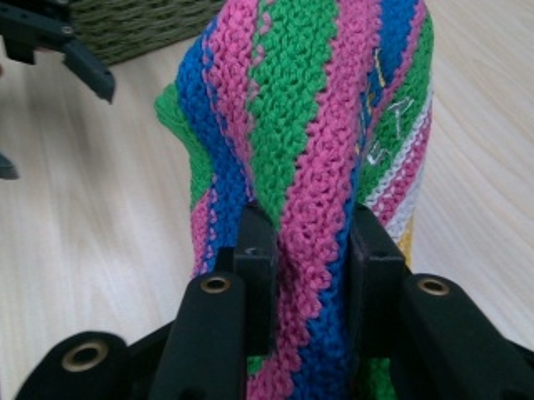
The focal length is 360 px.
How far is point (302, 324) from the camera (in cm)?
8.2
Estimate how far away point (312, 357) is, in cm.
8.2
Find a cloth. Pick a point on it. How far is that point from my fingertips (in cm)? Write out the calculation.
Where the fingertips would meet: at (295, 221), depth ≈ 11.2 cm
Cloth: at (294, 104), depth ≈ 8.6 cm
Ahead = object depth - fingertip depth = 8.6 - 11.2 = -2.6 cm
Right of the fingertips ≈ -0.2 cm
Down from the fingertips ≈ -2.9 cm
Straight-line distance = sqrt(ahead^2 + right^2 + down^2) = sqrt((-2.6)^2 + (-0.2)^2 + (-2.9)^2) = 3.9 cm
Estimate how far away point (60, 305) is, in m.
0.245
